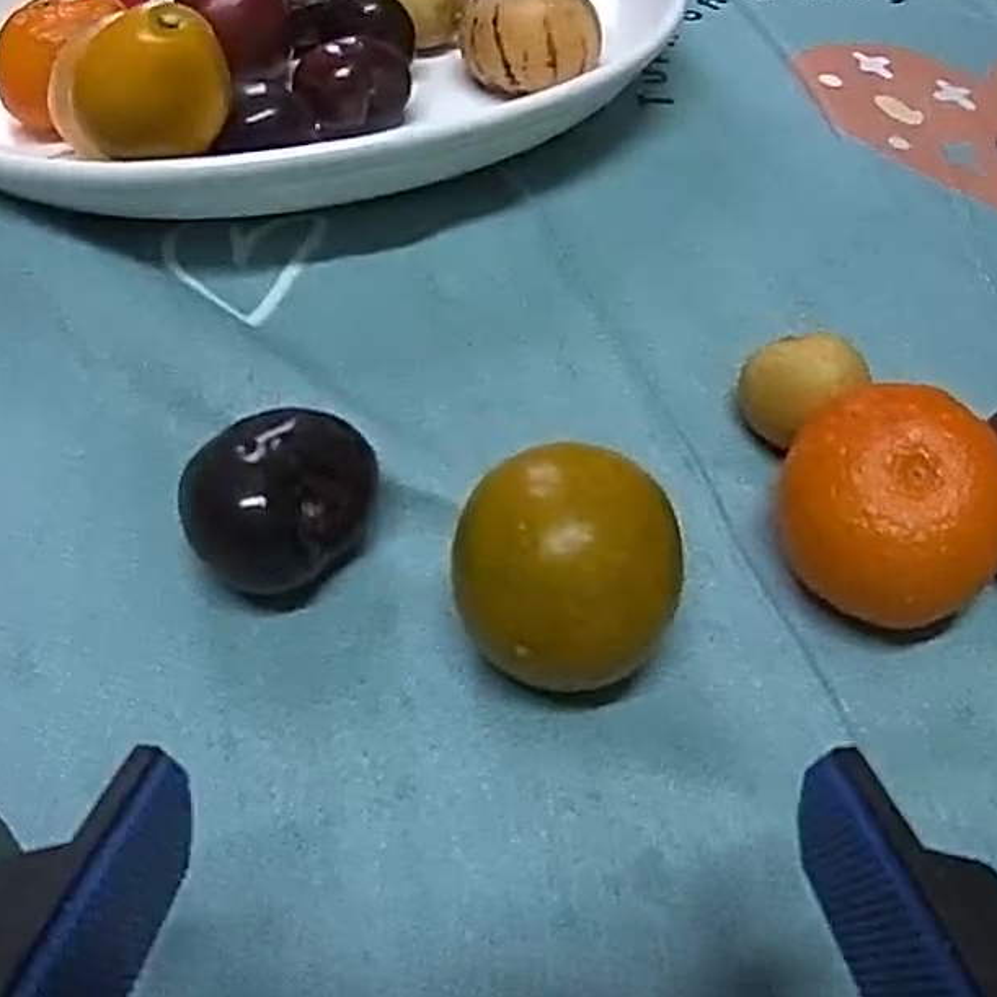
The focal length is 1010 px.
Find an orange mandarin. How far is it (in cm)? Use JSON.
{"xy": [896, 505], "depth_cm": 16.1}
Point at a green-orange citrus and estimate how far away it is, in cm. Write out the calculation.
Location: (567, 570)
Endpoints: (567, 443), (567, 697)
Span in the image = 697 - 443 = 254 px
Real span ≈ 4.0 cm
Distance from the camera = focal length · real span / span in the image = 1010 · 4.0 / 254 = 15.9 cm
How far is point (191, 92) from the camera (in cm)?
20.0
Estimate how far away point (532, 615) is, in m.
0.148
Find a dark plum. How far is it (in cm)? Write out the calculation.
Location: (276, 505)
Endpoints: (204, 567), (357, 431)
Span in the image = √((357 - 204)² + (567 - 431)²) = 205 px
Real span ≈ 3.5 cm
Distance from the camera = focal length · real span / span in the image = 1010 · 3.5 / 205 = 17.2 cm
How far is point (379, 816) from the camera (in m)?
0.150
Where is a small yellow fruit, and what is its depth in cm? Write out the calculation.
Location: (798, 385)
Endpoints: (744, 421), (844, 339)
Span in the image = √((844 - 744)² + (421 - 339)²) = 129 px
Real span ≈ 2.7 cm
Distance from the camera = focal length · real span / span in the image = 1010 · 2.7 / 129 = 21.1 cm
